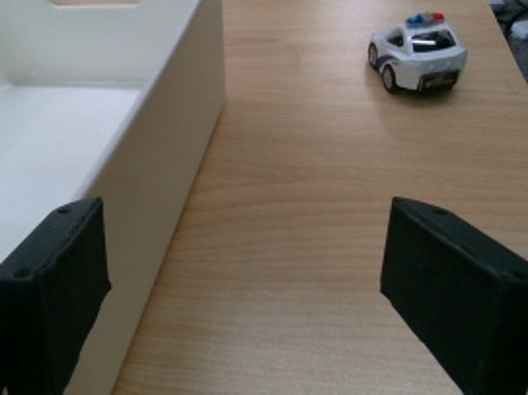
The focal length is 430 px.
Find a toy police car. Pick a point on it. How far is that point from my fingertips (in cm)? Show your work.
Where the fingertips would meet: at (241, 224), depth ~ 11.2 cm
Toy police car: at (415, 51), depth ~ 23.8 cm
Ahead = object depth - fingertip depth = 23.8 - 11.2 = 12.6 cm
Right of the fingertips ~ 10.9 cm
Down from the fingertips ~ -9.1 cm
Straight-line distance = sqrt(ahead**2 + right**2 + down**2) = sqrt(12.6**2 + 10.9**2 + (-9.1)**2) = 19.0 cm
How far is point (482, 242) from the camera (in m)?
0.075
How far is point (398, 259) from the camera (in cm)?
9.2
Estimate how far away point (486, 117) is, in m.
0.235
